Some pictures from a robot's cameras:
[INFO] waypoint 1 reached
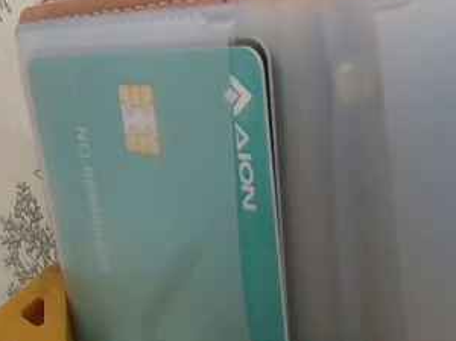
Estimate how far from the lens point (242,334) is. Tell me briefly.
Point (242,334) sits about 3.7 in away.
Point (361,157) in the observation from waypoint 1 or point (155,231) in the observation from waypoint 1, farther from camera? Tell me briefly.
The more distant is point (155,231) in the observation from waypoint 1.
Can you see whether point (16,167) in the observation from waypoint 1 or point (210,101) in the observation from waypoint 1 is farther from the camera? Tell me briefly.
I'd go with point (16,167) in the observation from waypoint 1.
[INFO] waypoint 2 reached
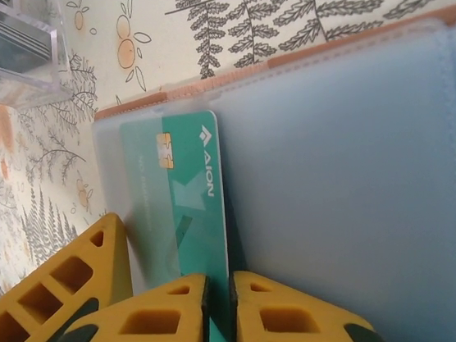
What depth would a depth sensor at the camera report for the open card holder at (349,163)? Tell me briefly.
2.7 in.
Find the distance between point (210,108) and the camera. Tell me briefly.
Somewhere near 3.7 in.
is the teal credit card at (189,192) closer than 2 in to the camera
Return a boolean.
false
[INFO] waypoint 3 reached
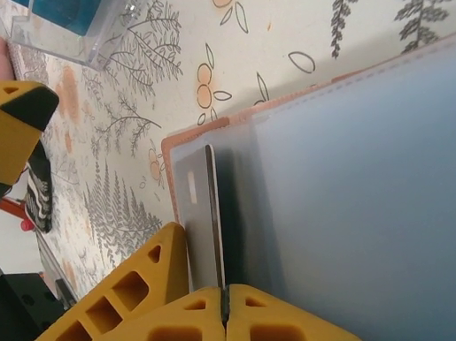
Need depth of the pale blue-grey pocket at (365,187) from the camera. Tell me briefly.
Estimated at 3.1 in.
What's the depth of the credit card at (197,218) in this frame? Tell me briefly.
I'd say 5.3 in.
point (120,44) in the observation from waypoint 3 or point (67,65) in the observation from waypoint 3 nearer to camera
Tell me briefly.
Point (120,44) in the observation from waypoint 3 is nearer.
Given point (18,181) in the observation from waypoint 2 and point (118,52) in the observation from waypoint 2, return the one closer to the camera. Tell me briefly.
Point (118,52) in the observation from waypoint 2, I think.
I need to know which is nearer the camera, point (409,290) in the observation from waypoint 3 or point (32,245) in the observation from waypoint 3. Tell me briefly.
Point (409,290) in the observation from waypoint 3 is closer to the camera.
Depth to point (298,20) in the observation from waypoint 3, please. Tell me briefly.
Its depth is about 3.6 in.
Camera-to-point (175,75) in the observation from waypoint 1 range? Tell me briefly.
Close to 3.6 in.
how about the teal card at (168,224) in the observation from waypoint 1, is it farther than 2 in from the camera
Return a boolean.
true
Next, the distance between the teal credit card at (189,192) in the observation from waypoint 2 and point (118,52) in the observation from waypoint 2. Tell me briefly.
That's roughly 2.9 in.
